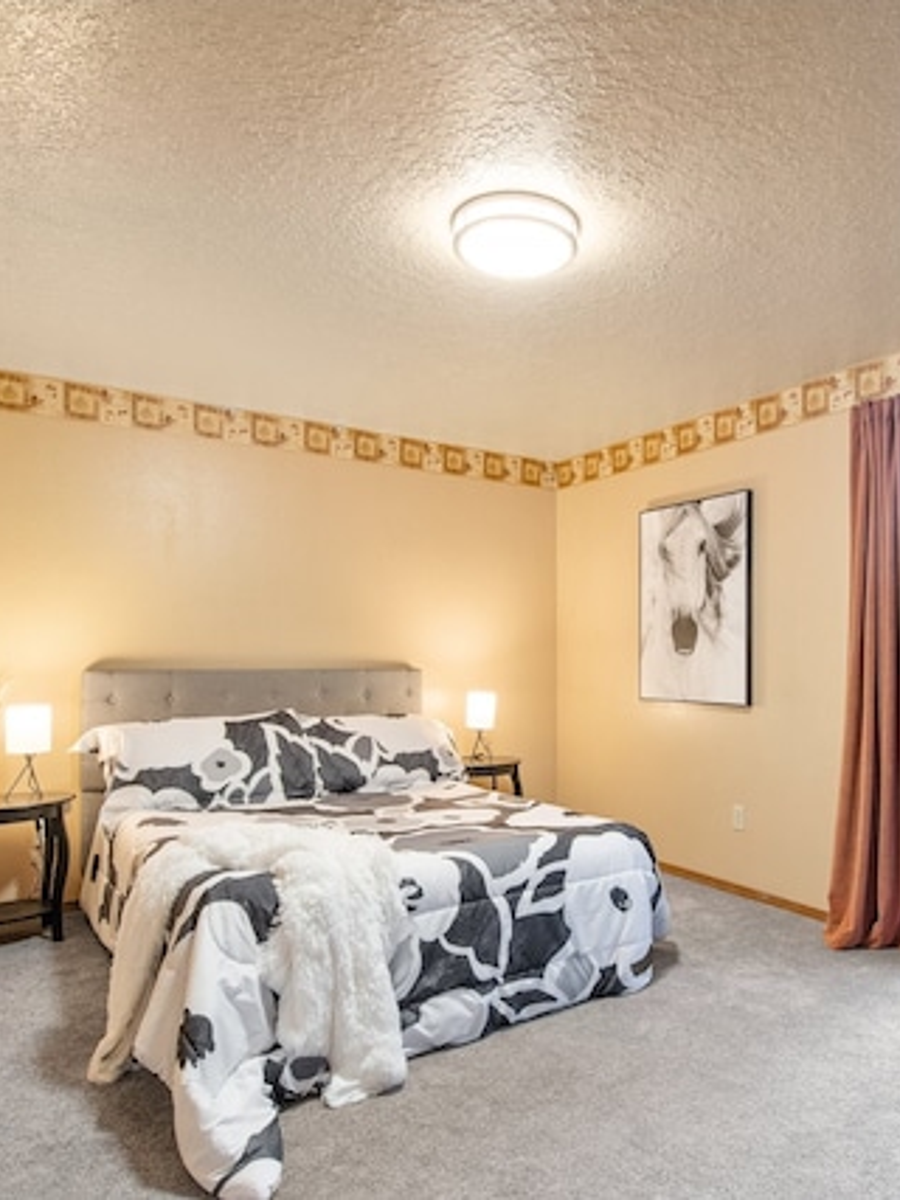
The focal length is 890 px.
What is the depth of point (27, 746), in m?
3.648
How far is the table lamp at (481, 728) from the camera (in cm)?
497.3
